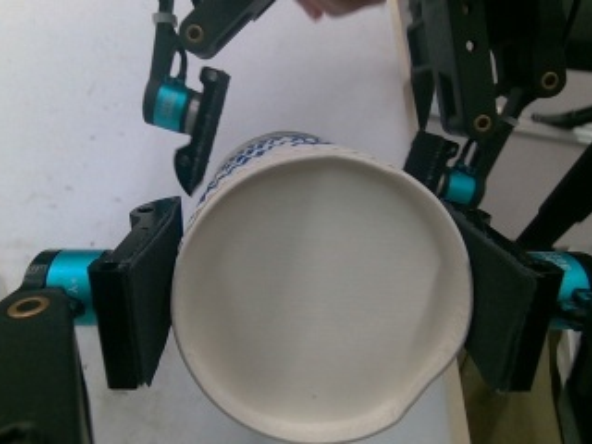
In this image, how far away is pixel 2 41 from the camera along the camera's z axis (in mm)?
300

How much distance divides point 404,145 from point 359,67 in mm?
87

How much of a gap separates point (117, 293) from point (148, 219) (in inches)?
0.91

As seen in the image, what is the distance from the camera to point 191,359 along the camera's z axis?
8.6 centimetres

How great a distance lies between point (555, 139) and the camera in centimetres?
108.8

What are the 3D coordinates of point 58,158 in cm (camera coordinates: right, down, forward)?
(-15.5, -4.2, 25.0)

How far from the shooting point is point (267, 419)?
0.289 ft

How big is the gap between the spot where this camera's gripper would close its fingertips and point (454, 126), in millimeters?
66

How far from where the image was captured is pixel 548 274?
2.90 inches

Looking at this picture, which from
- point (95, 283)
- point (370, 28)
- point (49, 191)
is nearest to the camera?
point (95, 283)

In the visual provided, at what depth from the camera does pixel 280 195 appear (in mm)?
83

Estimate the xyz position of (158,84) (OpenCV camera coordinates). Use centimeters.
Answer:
(-4.3, -4.3, 12.2)

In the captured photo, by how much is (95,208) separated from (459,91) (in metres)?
0.206

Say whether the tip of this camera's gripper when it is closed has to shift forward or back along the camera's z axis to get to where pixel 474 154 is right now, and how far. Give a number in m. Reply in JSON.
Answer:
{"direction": "forward", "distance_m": 0.024}

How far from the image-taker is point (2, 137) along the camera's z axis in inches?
9.96

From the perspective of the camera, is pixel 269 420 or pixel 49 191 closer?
pixel 269 420

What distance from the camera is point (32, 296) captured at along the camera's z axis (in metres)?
0.067

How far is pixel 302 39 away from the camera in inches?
13.53

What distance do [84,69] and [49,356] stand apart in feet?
1.000

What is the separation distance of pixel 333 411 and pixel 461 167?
9.3 cm

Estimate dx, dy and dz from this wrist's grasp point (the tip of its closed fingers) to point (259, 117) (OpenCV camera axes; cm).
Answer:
(-2.9, -8.2, 17.8)

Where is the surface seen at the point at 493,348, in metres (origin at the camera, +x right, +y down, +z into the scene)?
(0.040, 0.026, 0.084)

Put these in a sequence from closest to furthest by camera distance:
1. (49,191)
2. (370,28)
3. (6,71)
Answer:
(49,191) → (6,71) → (370,28)

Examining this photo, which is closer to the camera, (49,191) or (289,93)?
(49,191)

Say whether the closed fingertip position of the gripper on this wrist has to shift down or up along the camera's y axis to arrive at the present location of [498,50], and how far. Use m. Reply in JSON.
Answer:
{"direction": "up", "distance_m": 0.061}

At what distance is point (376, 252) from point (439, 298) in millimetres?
18

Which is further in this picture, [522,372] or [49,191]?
[49,191]
